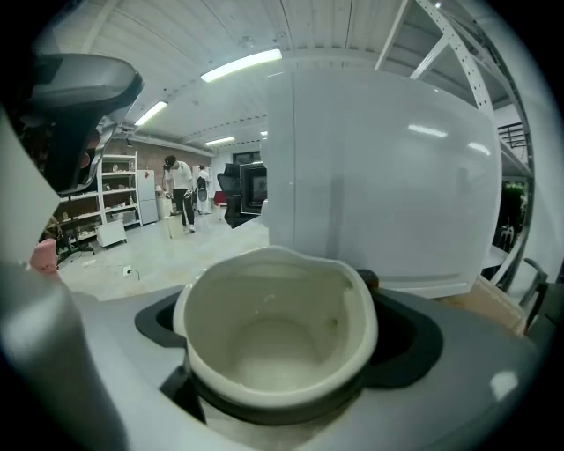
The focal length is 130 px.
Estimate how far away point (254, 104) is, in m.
2.49
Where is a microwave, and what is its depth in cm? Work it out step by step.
Location: (253, 173)
Edge pixels: (253, 163), (253, 213)
Size in the image = 213 − 163 = 50 px
Physical size ≈ 23.5 cm
Depth = focal length × physical size / size in the image = 130 × 23.5 / 50 = 61.1 cm
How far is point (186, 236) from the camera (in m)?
2.24
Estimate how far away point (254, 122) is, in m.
3.36
